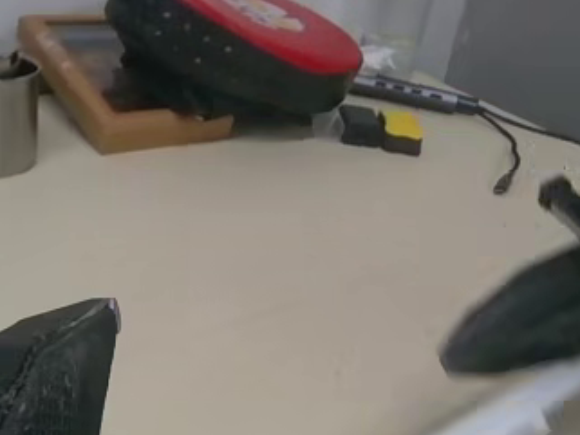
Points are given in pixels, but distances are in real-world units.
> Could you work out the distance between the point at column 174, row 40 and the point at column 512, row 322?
0.399 m
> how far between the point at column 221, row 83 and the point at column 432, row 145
0.226 m
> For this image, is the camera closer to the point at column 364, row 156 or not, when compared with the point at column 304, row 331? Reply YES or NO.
NO
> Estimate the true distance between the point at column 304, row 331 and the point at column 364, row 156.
0.273 m
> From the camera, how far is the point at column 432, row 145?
0.683 m
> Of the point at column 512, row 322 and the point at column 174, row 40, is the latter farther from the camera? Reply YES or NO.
YES
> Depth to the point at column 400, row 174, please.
0.608 m
